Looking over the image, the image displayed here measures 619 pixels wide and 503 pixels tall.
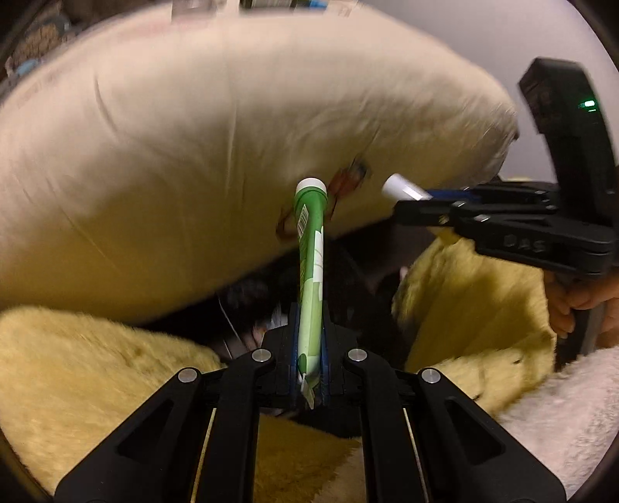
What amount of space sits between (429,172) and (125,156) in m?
0.353

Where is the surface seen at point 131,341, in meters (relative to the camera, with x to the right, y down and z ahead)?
(-0.171, 0.088, 0.167)

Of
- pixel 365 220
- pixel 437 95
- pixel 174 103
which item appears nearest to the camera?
pixel 174 103

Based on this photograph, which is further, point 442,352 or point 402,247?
point 402,247

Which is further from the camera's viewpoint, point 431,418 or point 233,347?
point 233,347

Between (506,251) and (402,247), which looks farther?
(402,247)

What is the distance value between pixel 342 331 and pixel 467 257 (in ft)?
0.829

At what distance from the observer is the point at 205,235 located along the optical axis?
19.5 cm

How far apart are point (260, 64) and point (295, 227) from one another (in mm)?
178

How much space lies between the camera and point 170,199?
14.5 cm

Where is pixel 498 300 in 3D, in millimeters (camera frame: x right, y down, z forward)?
(195, 54, 187)

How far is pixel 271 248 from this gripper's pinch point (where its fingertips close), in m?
0.161

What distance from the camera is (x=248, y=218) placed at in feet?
0.692

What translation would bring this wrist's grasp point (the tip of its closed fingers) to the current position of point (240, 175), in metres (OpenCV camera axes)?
(-0.052, -0.089, 0.035)

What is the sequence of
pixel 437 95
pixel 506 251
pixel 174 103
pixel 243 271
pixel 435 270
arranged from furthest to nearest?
pixel 435 270, pixel 243 271, pixel 437 95, pixel 174 103, pixel 506 251

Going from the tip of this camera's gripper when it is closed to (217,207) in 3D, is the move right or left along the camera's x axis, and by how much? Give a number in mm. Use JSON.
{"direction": "left", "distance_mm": 74}

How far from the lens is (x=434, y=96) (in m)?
0.197

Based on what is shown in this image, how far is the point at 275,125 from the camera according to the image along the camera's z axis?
0.149m

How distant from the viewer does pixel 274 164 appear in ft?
0.571

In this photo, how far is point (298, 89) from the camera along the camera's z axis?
5.54 inches

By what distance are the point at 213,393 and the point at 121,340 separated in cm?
17.1

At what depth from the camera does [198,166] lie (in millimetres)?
141

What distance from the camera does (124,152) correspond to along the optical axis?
103 mm

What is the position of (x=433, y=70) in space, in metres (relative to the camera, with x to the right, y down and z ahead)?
(0.142, -0.205, 0.188)

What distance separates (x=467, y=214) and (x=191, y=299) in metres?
0.296

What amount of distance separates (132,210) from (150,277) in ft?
0.279

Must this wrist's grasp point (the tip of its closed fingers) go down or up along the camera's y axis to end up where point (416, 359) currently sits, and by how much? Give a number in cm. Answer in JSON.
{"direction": "down", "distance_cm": 10.5}
